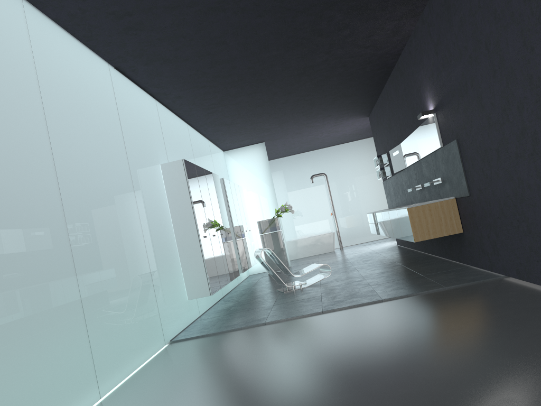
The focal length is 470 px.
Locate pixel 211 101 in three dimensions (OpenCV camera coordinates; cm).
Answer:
(-112, -211, 888)

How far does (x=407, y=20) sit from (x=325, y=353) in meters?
5.20

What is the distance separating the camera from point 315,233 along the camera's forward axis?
57.5 ft

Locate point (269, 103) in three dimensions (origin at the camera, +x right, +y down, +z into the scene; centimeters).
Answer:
(-2, -231, 986)

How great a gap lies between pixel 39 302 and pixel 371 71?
7500mm

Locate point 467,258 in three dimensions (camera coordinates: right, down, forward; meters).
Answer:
(3.02, 0.70, 7.17)

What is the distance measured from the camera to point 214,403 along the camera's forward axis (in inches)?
139

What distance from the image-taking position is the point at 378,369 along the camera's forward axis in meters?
3.50

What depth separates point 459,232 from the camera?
279 inches

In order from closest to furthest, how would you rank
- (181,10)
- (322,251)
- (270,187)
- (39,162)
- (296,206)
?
(39,162)
(181,10)
(270,187)
(322,251)
(296,206)

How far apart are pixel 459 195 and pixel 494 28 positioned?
2.73 m

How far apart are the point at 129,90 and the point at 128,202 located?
6.26ft

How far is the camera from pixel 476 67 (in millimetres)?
5313

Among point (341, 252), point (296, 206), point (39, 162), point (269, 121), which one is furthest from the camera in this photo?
point (296, 206)

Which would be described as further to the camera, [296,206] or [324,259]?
[296,206]

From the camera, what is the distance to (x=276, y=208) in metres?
13.8

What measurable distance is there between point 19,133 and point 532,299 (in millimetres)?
4893

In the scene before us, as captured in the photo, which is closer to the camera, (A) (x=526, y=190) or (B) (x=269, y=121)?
(A) (x=526, y=190)

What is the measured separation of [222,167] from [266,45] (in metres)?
6.63

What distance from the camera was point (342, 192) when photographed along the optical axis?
1745 centimetres

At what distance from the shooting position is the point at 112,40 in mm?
5614

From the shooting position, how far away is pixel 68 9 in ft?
15.6

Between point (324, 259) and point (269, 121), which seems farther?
point (324, 259)
